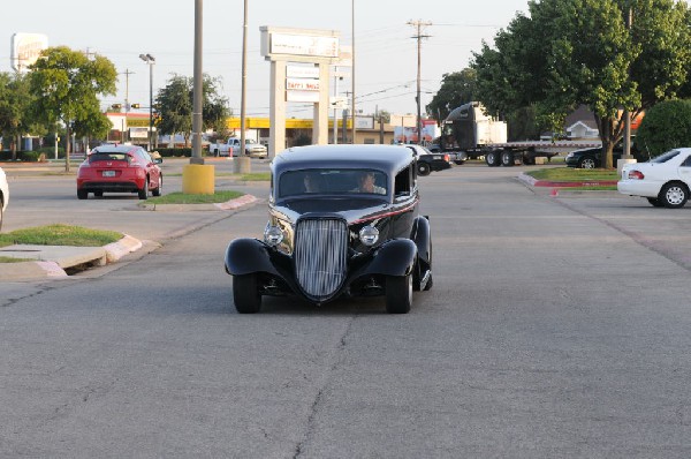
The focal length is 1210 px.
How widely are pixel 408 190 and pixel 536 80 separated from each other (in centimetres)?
4094

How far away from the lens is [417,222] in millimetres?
14023

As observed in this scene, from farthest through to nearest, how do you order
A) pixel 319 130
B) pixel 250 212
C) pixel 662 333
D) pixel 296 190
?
pixel 319 130 → pixel 250 212 → pixel 296 190 → pixel 662 333

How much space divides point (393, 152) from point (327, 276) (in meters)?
2.57

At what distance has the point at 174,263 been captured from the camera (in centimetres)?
1845

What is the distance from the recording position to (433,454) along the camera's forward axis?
21.7 feet

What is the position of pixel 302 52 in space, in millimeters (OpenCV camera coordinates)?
(-2548, -10430, 71625)

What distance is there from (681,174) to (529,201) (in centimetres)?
551

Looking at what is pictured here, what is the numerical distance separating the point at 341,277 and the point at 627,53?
4014 centimetres

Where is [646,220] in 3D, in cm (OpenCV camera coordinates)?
(661, -19, 2666)

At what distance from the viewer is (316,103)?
72.3 metres

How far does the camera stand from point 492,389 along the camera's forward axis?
332 inches

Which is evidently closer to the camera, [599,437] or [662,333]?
[599,437]

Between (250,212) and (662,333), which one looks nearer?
(662,333)

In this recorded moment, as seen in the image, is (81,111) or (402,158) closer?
(402,158)

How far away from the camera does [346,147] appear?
1445cm

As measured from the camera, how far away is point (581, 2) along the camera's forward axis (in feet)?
165

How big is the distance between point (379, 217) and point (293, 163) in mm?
1367

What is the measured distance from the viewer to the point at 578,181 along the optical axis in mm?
43719

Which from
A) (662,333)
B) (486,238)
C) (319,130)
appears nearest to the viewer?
(662,333)

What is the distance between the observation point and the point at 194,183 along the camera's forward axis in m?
34.2

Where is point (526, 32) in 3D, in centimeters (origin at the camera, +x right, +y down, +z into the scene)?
(804, -871, 5384)

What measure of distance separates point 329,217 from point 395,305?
1103mm
